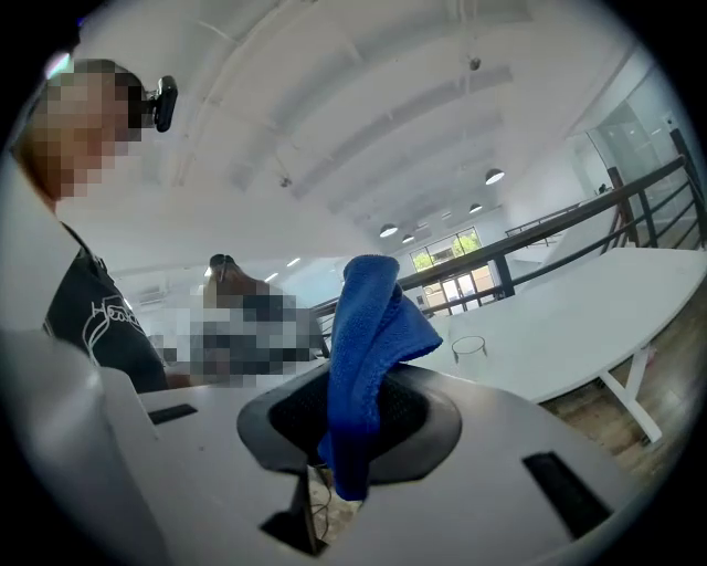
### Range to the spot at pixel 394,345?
It's about 86mm away.

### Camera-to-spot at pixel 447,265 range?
910mm, roughly.

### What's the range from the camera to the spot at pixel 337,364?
Around 85mm.

